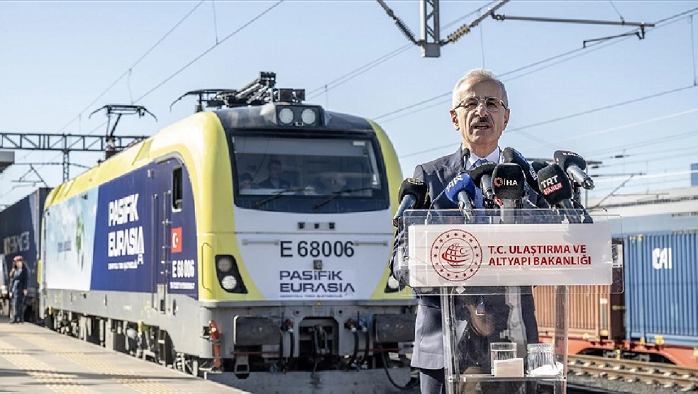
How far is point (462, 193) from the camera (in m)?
3.076
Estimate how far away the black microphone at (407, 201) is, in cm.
311.7
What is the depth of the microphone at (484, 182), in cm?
291.2
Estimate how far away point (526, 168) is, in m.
3.072
